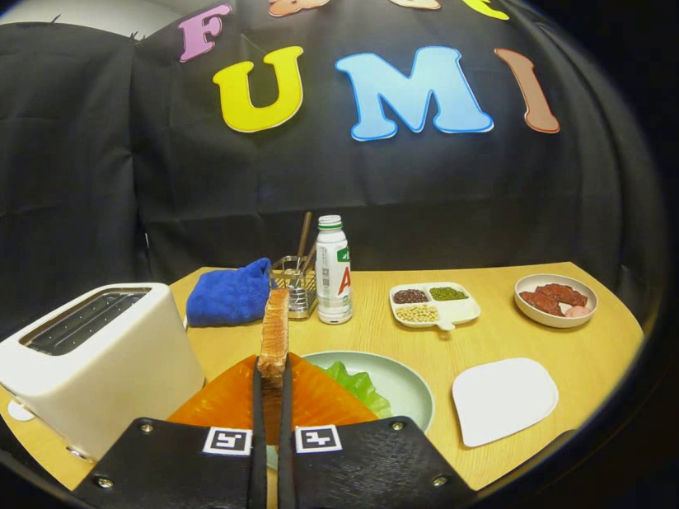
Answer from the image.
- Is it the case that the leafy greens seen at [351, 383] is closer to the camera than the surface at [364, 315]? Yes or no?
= yes
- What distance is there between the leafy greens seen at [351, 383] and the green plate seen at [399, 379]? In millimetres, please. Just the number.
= 61
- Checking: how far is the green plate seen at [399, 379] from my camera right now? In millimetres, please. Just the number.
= 294
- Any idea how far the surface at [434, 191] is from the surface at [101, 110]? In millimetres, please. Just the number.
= 1222
